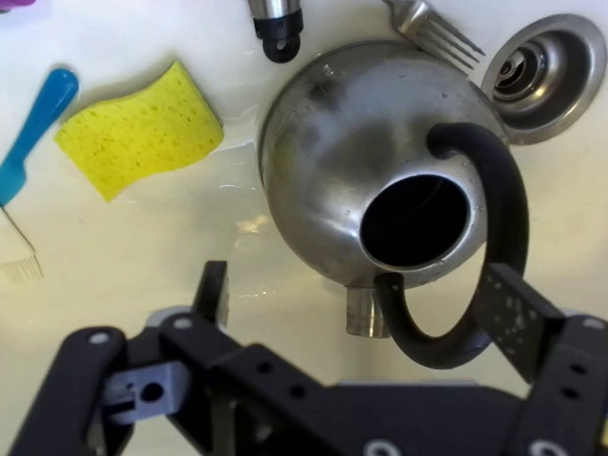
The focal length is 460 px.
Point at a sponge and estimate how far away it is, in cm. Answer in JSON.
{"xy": [140, 135], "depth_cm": 37.8}
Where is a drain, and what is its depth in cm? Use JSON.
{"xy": [546, 70], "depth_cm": 41.5}
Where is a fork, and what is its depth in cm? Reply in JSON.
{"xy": [419, 23], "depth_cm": 34.5}
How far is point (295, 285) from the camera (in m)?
0.49
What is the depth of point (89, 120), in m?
0.37
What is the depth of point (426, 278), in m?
0.34
